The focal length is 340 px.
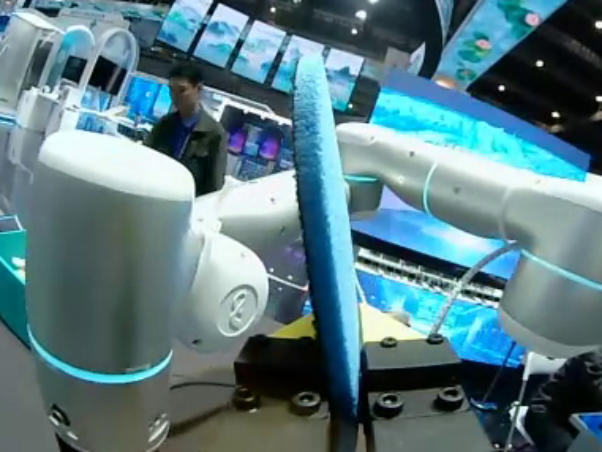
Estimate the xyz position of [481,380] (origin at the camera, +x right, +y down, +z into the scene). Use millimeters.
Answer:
(1388, 1324, 2248)

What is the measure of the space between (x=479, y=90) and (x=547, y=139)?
4.761 meters

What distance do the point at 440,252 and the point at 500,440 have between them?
4.735 ft

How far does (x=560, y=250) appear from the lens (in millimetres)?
250

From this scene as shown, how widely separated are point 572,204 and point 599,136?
27.008 feet

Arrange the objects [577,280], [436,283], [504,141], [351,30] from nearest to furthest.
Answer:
1. [577,280]
2. [504,141]
3. [436,283]
4. [351,30]

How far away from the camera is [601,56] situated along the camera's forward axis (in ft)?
10.618

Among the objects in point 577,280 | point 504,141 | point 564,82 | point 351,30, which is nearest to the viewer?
point 577,280

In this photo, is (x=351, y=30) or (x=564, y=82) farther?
(x=351, y=30)

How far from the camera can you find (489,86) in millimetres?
5669

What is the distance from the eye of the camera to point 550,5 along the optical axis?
2.420 metres

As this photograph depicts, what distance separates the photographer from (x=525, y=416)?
44.16 inches

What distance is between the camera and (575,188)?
0.244 metres

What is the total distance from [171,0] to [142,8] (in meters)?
0.743

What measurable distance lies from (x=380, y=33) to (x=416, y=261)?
5284mm

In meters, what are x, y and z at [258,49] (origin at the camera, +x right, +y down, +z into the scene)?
(-1.022, -3.617, 6.296)

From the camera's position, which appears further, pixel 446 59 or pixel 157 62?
pixel 157 62

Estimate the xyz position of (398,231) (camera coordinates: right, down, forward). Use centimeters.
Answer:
(70.3, 4.6, 235.1)

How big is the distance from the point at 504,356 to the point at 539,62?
5307 mm

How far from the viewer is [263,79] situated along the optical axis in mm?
6357

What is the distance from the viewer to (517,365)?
2157 mm

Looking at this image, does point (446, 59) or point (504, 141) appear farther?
point (446, 59)

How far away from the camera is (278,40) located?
6242 mm
